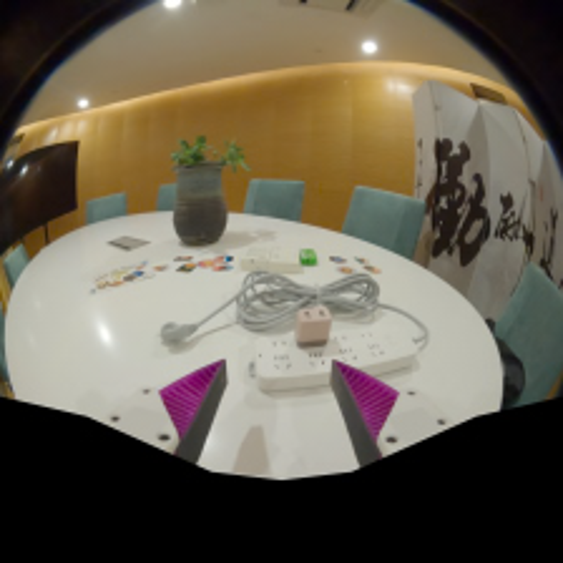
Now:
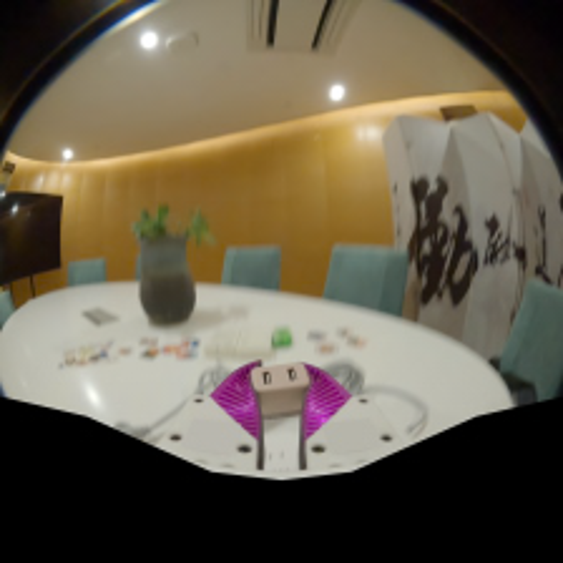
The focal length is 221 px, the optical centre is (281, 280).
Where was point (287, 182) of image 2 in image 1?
[313, 121]
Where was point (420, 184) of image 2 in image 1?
[444, 144]
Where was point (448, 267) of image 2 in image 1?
[461, 227]
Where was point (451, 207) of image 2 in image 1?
[470, 173]
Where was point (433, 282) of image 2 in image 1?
[446, 237]
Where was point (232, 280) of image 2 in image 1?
[254, 210]
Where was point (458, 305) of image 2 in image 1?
[466, 266]
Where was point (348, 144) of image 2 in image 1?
[376, 94]
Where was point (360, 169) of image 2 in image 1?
[387, 119]
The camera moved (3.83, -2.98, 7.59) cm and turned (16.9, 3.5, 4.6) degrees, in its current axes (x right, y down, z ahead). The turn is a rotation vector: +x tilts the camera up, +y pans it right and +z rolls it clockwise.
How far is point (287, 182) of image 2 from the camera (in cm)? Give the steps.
Match in image 1: (313, 121)
Lens distortion: too large to triangulate
Estimated depth ≈ 255.4 cm
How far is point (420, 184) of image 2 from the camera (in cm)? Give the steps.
Match in image 1: (444, 144)
Lens distortion: too large to triangulate
Estimated depth ≈ 94.8 cm
